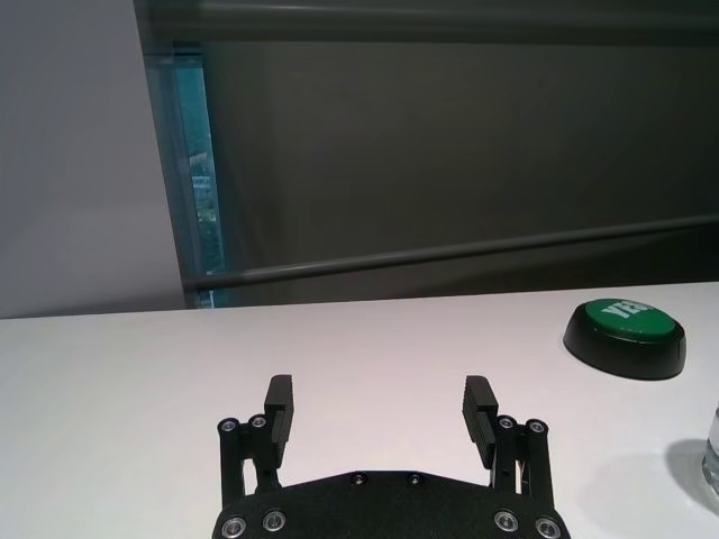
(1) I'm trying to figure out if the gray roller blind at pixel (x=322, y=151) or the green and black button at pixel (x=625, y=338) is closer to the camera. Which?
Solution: the green and black button
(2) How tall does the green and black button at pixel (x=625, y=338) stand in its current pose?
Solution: 4.1 centimetres
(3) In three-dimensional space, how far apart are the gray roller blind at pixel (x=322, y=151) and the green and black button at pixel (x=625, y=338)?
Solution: 65.8 centimetres
